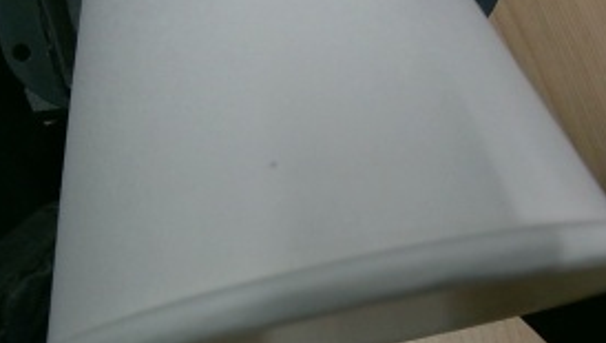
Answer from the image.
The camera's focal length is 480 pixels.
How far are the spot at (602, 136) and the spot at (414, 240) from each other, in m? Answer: Approx. 0.25 m.
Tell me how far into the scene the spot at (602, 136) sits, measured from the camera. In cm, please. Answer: Approx. 25 cm.
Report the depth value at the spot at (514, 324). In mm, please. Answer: Approx. 207 mm.
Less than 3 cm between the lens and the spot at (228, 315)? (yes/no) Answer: No.
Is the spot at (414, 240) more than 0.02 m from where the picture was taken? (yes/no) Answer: Yes.
